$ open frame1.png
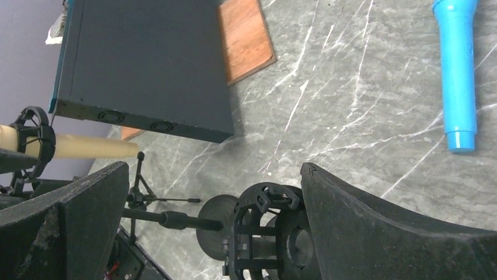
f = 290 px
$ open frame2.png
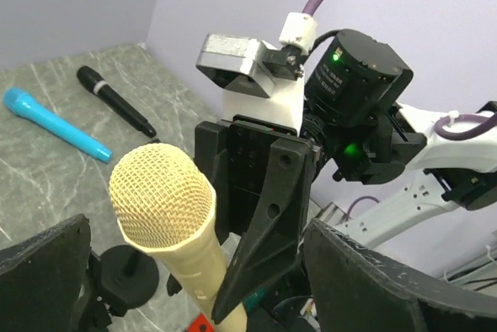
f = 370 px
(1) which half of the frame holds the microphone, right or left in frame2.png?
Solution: left
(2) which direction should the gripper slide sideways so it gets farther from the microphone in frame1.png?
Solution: left
